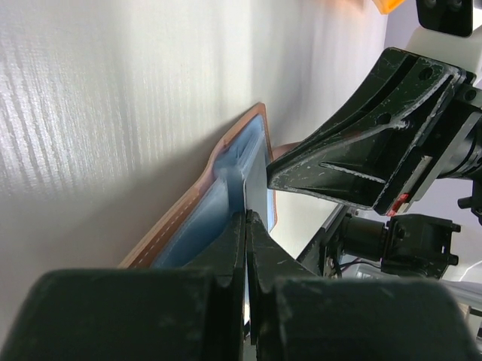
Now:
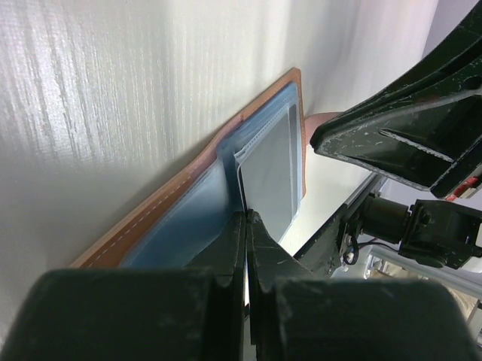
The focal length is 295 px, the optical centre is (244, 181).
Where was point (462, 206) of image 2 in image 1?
[432, 217]
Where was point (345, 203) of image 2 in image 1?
[322, 227]
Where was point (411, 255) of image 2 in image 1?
[393, 270]
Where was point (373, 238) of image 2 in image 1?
[355, 257]
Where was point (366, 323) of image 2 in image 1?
on the gripper
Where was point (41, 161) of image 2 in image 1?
out of view
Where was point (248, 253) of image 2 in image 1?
on the gripper
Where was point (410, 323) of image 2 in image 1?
on the gripper
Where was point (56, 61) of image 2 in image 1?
out of view
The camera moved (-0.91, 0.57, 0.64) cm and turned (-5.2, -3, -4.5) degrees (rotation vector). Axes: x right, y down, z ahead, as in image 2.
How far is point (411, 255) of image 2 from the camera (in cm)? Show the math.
Match in image 1: (393, 270)
Lens distortion: small
With the camera's turn undone = (393, 270) rotated by (5.2, 3, 4.5) degrees = (402, 255)
Disparity in x = 402 - 411 = -9 px, too small to triangulate
Estimated depth ≈ 40.1 cm
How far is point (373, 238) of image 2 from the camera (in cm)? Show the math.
Match in image 1: (355, 257)
Lens distortion: small
With the camera's turn undone = (355, 257) rotated by (5.2, 3, 4.5) degrees = (365, 239)
Disparity in x = 365 - 373 = -8 px, too small to triangulate
Estimated depth ≈ 47.3 cm
